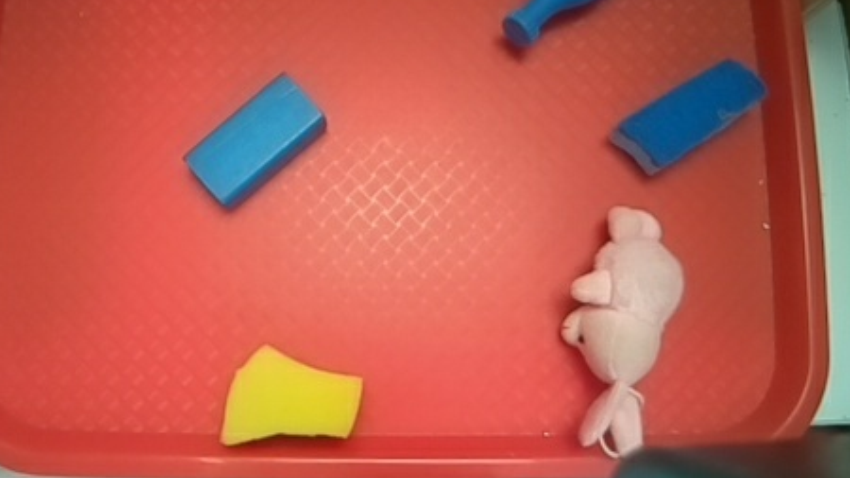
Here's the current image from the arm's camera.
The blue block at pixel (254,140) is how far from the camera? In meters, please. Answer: About 0.29 m
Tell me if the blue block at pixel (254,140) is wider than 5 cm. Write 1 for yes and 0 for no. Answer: 0
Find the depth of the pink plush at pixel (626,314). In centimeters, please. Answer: About 26 cm
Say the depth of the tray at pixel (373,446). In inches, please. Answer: About 11 in
